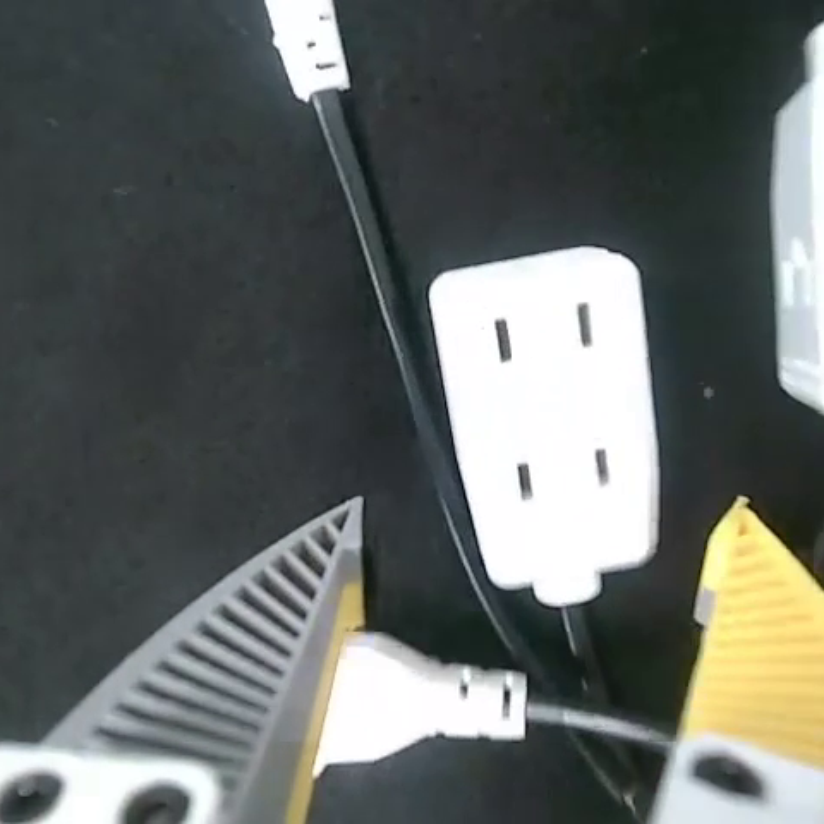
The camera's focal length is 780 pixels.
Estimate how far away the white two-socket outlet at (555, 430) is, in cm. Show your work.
Physical size ≈ 5.6 cm
Endpoints: (529, 257), (582, 601)
Apparent size = √((582 − 529)² + (601 − 257)²) = 348 px
Depth = focal length × physical size / apparent size = 780 × 5.6 / 348 = 12.6 cm
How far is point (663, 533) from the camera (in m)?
0.141
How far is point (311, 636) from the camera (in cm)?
9.7
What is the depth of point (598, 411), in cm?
12.1
